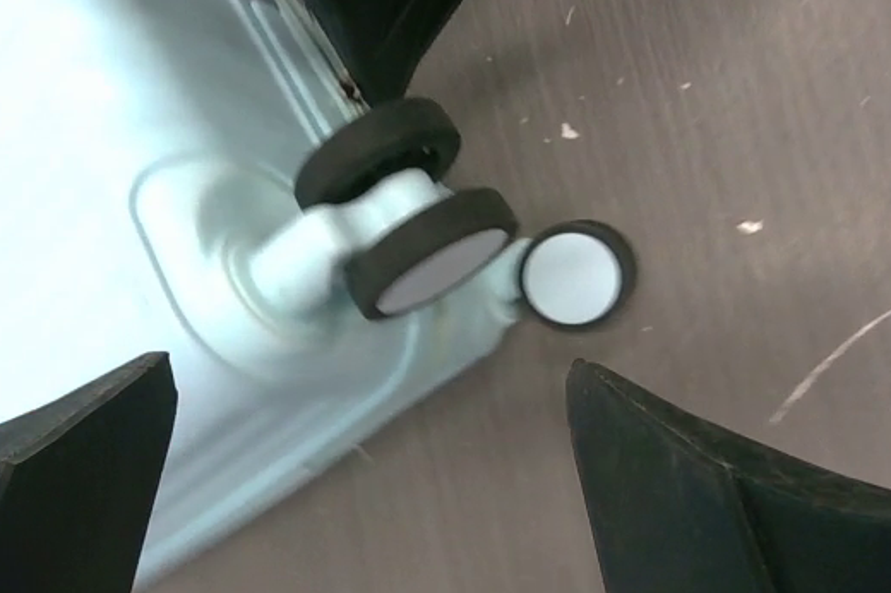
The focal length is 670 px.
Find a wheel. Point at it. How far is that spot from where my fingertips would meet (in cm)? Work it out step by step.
Where the fingertips would meet: at (369, 371), depth ≈ 14.9 cm
Wheel: at (432, 257), depth ≈ 18.9 cm
Forward = object depth - fingertip depth = 18.9 - 14.9 = 4.0 cm
Right of the fingertips ≈ 1.7 cm
Down from the fingertips ≈ -2.7 cm
Straight-line distance = √(forward² + right² + down²) = √(4.0² + 1.7² + (-2.7)²) = 5.1 cm
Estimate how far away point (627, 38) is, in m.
0.359
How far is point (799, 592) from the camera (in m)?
0.068
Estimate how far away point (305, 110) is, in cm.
28.6
